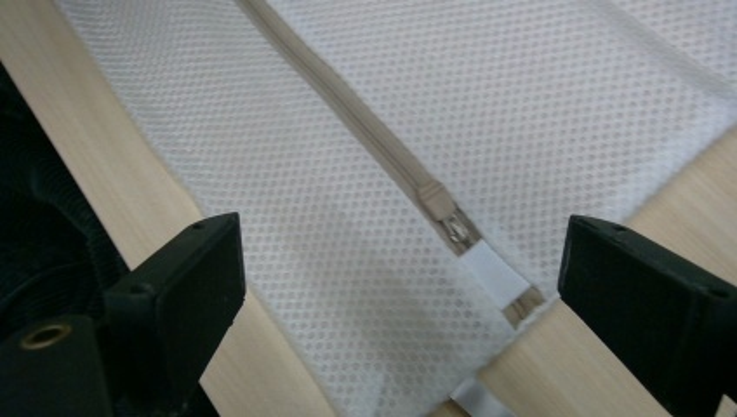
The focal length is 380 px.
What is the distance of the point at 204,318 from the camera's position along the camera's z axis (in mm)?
77

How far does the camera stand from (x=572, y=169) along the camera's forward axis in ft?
0.49

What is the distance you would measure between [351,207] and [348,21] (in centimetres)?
8.8

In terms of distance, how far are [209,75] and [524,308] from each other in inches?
6.77

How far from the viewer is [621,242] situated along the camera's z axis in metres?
0.07

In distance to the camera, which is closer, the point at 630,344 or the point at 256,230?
the point at 630,344

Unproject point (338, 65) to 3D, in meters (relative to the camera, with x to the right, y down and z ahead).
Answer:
(-0.013, -0.065, 0.171)

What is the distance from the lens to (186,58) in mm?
182

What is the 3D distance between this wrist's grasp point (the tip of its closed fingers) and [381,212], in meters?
0.04

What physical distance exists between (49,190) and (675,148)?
279mm

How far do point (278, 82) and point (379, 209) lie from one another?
7.6 cm

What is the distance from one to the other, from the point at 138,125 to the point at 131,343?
0.15 metres

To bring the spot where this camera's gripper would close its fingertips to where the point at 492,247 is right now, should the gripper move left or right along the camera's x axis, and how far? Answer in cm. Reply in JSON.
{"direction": "right", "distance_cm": 4.0}

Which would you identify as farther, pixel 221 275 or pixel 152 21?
pixel 152 21

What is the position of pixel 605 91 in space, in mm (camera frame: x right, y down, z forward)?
(98, -48, 154)

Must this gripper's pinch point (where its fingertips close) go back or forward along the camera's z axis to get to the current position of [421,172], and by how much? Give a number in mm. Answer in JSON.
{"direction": "forward", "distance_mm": 44}

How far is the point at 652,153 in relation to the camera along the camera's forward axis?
147mm

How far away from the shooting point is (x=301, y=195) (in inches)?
6.34

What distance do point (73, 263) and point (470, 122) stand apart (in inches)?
8.63

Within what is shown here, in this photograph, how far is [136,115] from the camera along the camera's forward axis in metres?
0.18

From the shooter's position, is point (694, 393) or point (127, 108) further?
point (127, 108)

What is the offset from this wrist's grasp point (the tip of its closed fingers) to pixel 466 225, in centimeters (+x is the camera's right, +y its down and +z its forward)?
(3.1, 0.0, 3.9)

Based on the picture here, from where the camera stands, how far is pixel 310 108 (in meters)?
0.17

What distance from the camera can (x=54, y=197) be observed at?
0.18 m

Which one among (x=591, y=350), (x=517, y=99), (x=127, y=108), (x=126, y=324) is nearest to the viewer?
(x=126, y=324)

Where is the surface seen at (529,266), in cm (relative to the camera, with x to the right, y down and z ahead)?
(6.2, 2.2, 14.4)

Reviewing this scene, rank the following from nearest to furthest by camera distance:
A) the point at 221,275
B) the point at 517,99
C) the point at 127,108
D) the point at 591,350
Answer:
the point at 221,275 < the point at 591,350 < the point at 517,99 < the point at 127,108
